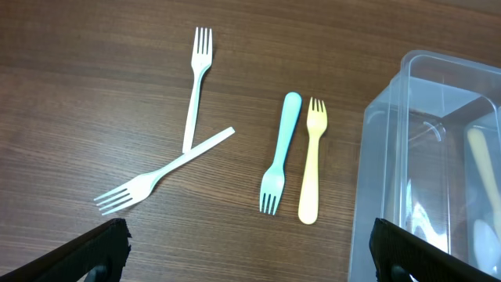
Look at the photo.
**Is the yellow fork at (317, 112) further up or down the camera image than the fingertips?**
Up

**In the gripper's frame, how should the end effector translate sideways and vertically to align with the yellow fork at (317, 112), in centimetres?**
8.5 centimetres right / 3.7 centimetres down

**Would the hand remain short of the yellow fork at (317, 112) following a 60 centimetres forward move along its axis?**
No

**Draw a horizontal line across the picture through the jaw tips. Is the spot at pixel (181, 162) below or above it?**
Above

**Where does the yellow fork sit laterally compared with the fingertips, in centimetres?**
8.5 centimetres right

